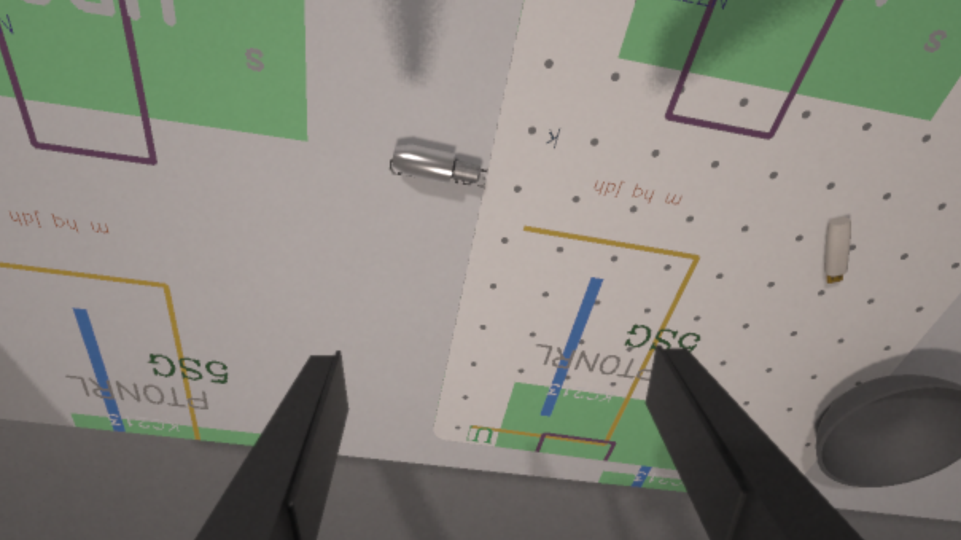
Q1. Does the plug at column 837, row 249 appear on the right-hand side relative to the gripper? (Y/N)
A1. Y.

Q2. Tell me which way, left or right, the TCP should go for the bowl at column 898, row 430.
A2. Right.

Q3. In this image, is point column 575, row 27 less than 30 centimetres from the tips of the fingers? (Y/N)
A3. Y.

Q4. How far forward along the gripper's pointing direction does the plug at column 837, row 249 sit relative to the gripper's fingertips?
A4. 14.5 centimetres.

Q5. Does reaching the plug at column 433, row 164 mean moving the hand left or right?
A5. Left.

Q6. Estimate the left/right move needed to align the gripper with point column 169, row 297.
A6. 18.0 centimetres left.

